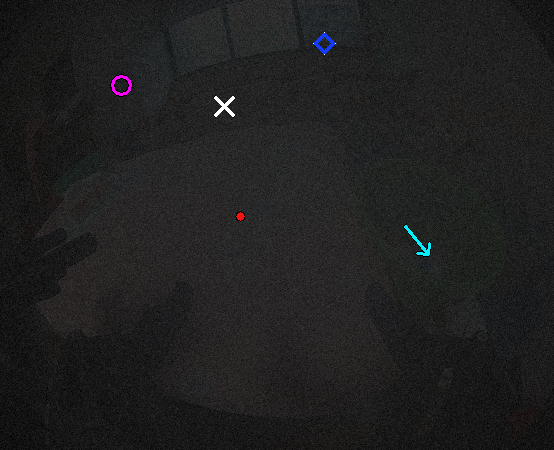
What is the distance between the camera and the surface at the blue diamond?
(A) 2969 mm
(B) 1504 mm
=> (B)
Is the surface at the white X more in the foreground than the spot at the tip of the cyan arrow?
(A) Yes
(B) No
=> (B)
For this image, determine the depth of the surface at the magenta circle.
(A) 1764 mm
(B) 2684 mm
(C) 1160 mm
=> (C)
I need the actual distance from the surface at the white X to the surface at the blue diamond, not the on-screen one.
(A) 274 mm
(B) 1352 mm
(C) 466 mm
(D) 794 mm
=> (B)
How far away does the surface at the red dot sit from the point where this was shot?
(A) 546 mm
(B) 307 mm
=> (B)
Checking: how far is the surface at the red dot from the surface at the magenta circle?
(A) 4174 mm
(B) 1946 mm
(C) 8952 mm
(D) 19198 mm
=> (B)
